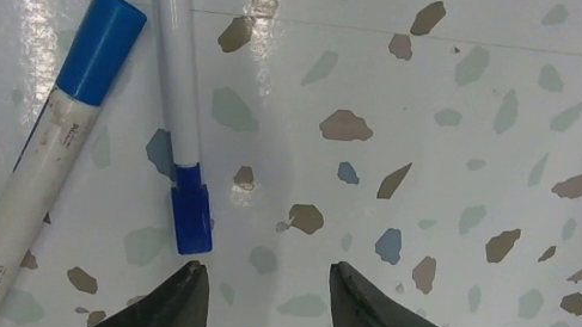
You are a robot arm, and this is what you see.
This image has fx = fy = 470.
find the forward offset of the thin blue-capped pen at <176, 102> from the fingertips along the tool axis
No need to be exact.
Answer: 5 cm.
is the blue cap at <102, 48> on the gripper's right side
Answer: No.
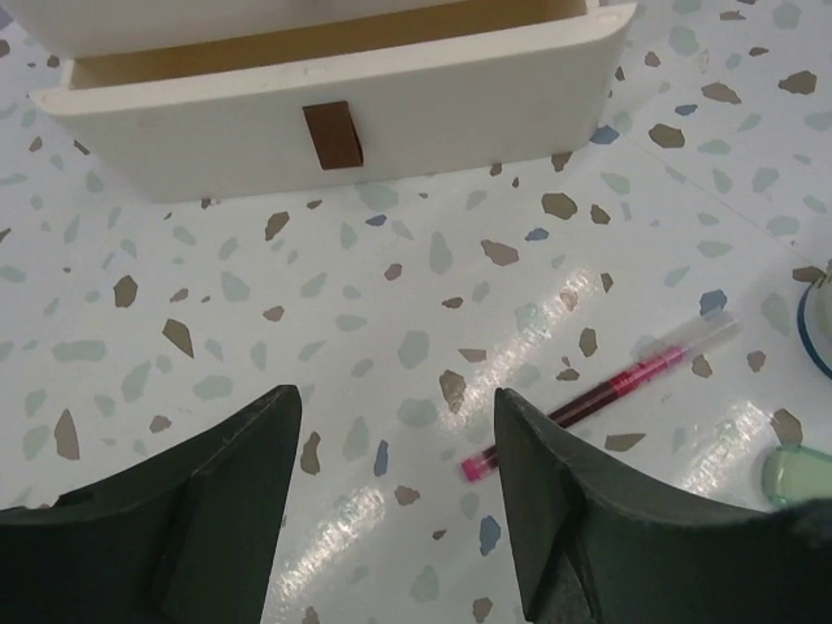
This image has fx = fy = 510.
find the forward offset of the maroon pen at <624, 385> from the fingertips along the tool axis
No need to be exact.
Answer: 5 cm.
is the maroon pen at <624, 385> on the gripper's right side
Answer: Yes.
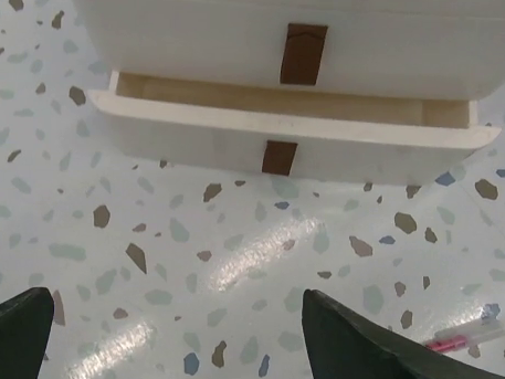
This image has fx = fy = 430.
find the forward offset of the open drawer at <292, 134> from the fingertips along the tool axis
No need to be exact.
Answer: 15 cm.
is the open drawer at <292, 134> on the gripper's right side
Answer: Yes.
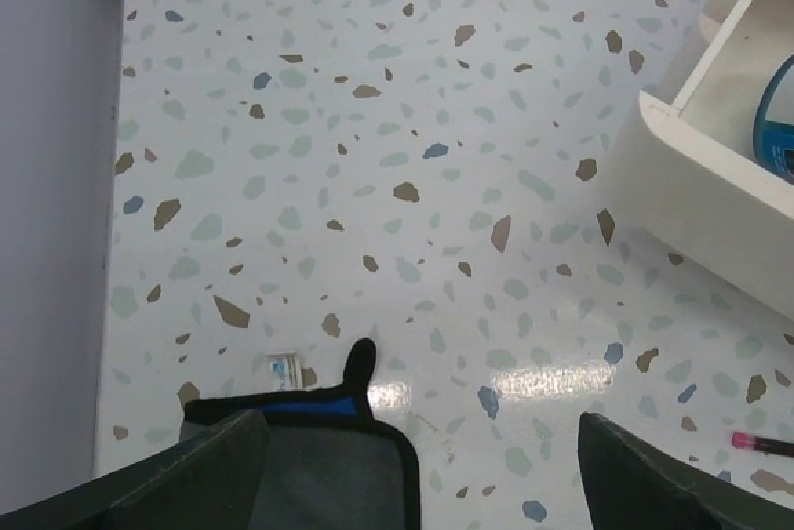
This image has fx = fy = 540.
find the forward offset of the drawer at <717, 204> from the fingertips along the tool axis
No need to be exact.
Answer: 13 cm.
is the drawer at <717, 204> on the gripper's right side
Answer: Yes.
